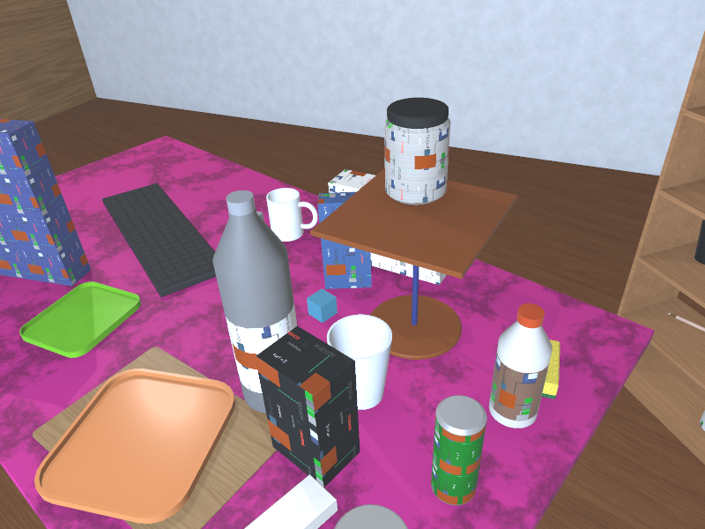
**Question:** Find the distance between the bottle at (521, 368) and the camera. Answer in centimeters. Leave out the unit.
**Answer:** 65.8

**Question:** how far away is the tray at (80, 319) from the camera in this shot
Answer in centimeters. Leave out the unit.
**Answer:** 93.3

**Question:** which of the keyboard at (161, 239) and the spot at (430, 140) does the camera see from farther away
**Answer:** keyboard at (161, 239)

**Question:** How much distance separates the camera from the spot at (652, 495), in centimeters? Leave out the unit.
**Answer:** 128.3

**Question:** Range to the spot at (86, 227), in centimeters? Leave out the unit.
**Answer:** 119.4

**Question:** Give me the depth of the spot at (364, 325). Answer in centimeters. Leave out the unit.
**Answer:** 75.6

**Question:** Camera distance of the spot at (513, 191), in centimeters? Leave out the unit.
**Answer:** 251.3

**Question:** The spot at (51, 331) — depth, in centimeters? Leave out the unit.
**Answer:** 91.1

